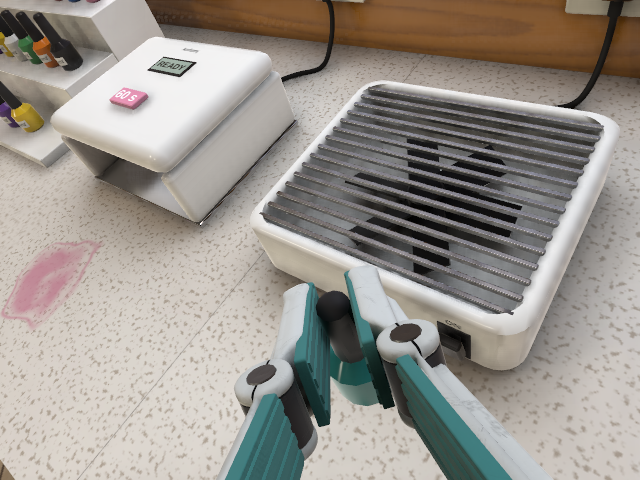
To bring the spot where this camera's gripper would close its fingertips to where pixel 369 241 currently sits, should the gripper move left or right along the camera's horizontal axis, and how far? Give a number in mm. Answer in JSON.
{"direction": "right", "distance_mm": 27}

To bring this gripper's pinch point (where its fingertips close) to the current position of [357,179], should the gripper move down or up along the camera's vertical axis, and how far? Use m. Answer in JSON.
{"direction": "up", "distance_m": 0.078}

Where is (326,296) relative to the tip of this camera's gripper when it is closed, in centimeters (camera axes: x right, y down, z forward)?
(-0.5, -1.0, -0.4)

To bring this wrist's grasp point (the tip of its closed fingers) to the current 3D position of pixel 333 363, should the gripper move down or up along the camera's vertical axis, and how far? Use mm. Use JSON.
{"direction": "down", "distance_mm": 22}

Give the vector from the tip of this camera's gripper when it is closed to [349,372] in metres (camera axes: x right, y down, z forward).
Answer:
(0.005, 0.025, 0.018)

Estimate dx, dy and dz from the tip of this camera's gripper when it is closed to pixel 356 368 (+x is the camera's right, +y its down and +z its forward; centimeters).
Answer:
(0.8, 2.3, 1.7)

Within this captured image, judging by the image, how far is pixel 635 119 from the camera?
15.54 inches

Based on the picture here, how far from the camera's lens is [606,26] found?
0.41 meters

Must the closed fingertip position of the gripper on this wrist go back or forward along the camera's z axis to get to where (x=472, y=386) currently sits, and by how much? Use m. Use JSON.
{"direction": "forward", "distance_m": 0.123}

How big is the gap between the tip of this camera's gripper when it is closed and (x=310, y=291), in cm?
1.6

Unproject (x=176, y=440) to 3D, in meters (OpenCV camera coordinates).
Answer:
(-0.103, 0.144, 0.322)

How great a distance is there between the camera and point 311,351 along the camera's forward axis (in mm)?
136

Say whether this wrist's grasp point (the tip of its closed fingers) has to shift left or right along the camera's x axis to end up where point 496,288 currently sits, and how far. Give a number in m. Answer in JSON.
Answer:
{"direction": "right", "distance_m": 0.097}

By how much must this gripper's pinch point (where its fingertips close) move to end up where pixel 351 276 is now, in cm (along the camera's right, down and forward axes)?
(0.5, -1.7, 0.3)

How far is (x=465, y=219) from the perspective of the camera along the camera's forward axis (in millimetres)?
341

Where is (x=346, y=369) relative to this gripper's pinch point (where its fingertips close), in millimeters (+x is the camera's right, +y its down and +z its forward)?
(4, 24, 18)

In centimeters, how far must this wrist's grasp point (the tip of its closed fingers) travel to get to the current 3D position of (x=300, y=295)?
1.7

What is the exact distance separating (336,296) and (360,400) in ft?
0.22
